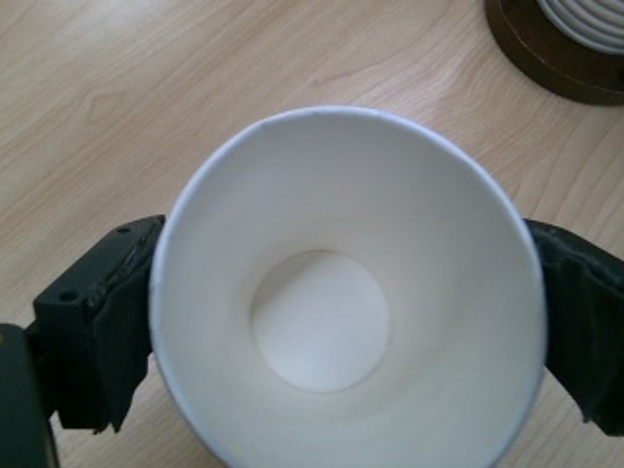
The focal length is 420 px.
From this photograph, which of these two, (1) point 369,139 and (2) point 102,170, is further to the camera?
(2) point 102,170

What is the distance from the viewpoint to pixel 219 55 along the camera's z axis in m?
0.195

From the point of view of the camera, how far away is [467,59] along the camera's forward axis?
0.673 ft

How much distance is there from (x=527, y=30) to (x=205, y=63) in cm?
14.9

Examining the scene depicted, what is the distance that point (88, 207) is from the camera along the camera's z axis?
6.72 inches

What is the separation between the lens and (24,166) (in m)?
0.173

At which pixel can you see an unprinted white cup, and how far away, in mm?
[346, 293], 166 mm

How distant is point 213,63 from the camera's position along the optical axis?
0.636ft

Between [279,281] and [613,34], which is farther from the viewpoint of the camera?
[613,34]

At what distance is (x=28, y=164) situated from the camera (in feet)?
0.570

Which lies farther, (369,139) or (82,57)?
(82,57)

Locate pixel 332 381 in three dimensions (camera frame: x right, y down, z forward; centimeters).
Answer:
(0.7, 5.4, 15.6)

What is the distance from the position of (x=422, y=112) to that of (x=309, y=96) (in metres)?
0.052

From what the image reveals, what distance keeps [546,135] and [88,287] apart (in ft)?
0.659

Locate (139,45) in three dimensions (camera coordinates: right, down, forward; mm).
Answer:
(-81, -88, 193)

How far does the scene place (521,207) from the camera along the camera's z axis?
0.611ft

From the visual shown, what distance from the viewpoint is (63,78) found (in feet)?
0.610

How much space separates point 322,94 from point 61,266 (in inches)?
5.25
